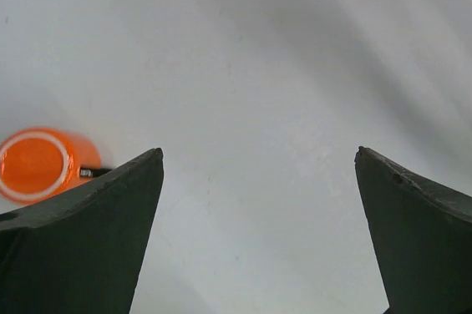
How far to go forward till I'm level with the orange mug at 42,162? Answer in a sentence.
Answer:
The forward distance from the fingertips along the approach axis to the orange mug at 42,162 is 0.102m.
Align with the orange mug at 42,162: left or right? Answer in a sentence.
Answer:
Horizontally, the orange mug at 42,162 is offset from the gripper to the left.
